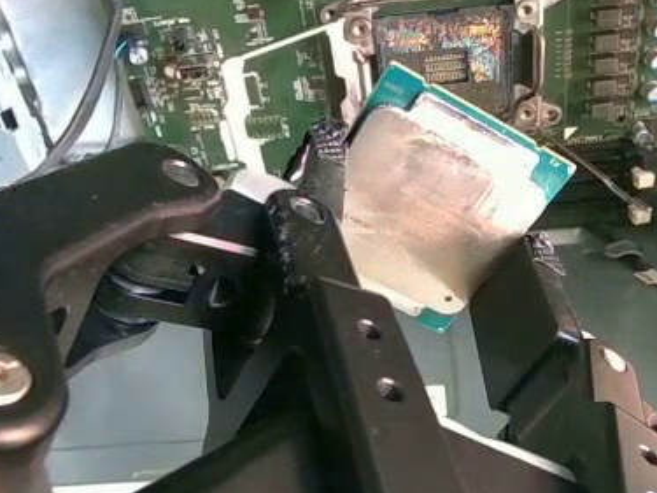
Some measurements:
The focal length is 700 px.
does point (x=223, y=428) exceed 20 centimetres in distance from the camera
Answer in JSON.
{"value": false}

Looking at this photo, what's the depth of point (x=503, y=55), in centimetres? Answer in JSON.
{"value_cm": 29.7}

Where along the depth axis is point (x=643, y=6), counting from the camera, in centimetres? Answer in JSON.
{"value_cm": 28.2}

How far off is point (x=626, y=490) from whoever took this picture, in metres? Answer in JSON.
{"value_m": 0.081}

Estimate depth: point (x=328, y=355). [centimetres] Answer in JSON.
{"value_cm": 8.0}

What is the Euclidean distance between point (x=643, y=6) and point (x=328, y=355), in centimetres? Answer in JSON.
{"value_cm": 26.6}

